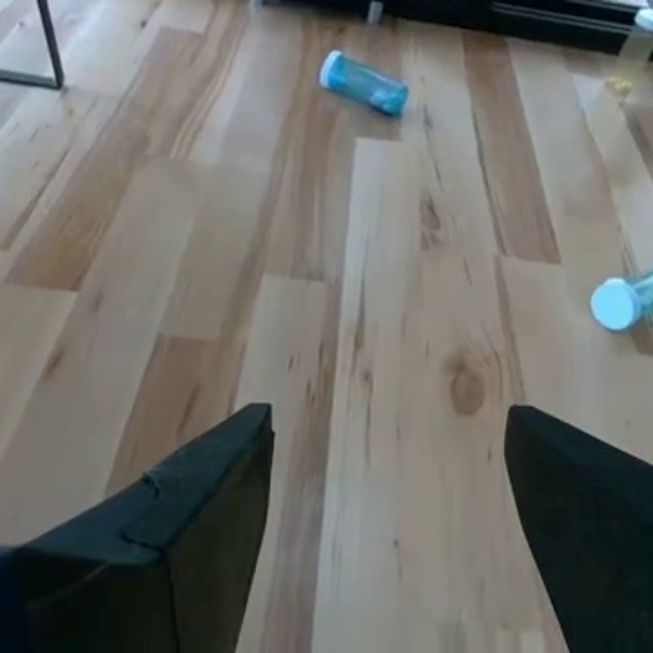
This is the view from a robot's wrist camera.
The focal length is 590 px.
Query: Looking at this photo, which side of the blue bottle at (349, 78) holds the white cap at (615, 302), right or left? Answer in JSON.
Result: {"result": "right"}
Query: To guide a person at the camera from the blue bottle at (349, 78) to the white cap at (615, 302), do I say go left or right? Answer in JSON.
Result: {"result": "right"}
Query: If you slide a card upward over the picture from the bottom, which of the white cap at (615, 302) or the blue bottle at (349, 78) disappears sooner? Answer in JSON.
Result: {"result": "the white cap"}
